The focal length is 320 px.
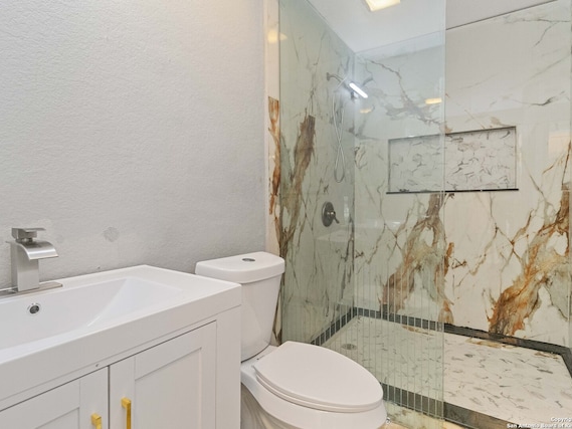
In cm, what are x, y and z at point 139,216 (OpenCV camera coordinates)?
(-54, 1, 113)

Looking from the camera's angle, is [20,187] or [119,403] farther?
[20,187]

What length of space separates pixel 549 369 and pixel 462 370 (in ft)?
1.82

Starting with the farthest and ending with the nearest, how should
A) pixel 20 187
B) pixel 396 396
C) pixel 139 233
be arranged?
1. pixel 396 396
2. pixel 139 233
3. pixel 20 187

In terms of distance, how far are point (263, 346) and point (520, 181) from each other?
2.27 m

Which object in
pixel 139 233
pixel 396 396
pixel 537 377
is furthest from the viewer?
pixel 537 377

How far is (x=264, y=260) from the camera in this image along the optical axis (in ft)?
4.60

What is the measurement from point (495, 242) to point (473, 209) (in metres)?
0.29

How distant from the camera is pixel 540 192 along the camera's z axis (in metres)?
2.39

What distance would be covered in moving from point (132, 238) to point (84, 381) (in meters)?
0.61

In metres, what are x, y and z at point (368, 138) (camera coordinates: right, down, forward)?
(0.51, -0.48, 2.00)

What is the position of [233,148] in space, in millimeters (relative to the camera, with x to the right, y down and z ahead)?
(-262, -329, 1559)

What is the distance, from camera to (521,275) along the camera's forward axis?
2.45 metres

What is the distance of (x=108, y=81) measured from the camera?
103cm

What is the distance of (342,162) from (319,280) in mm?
802

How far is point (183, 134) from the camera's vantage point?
4.23 ft

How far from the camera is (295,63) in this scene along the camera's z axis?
1.92 m

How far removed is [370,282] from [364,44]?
1.46 metres

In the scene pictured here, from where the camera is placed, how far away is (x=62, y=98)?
36.3 inches

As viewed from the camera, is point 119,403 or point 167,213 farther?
point 167,213

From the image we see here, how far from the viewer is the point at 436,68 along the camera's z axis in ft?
5.40

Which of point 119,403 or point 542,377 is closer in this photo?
point 119,403

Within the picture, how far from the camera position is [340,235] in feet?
6.87
